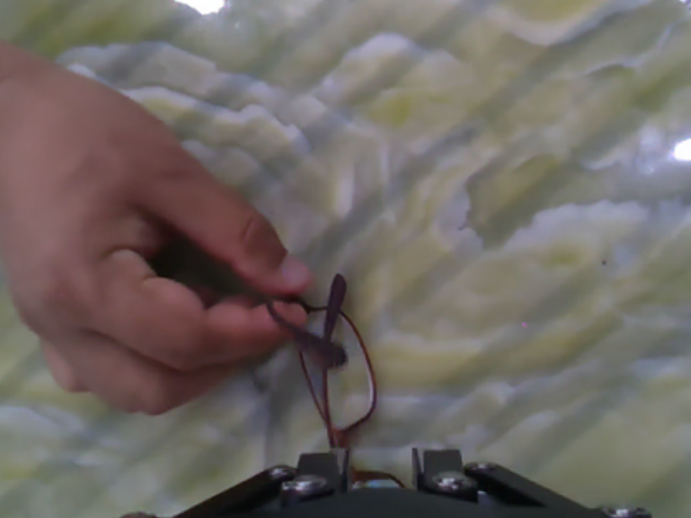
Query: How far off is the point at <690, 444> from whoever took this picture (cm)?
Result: ~28.4 centimeters
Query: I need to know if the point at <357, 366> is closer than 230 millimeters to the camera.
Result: No
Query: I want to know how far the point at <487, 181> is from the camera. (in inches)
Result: ~12.0 inches
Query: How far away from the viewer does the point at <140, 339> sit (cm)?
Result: ~25.1 centimeters
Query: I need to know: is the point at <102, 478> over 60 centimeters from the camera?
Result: No
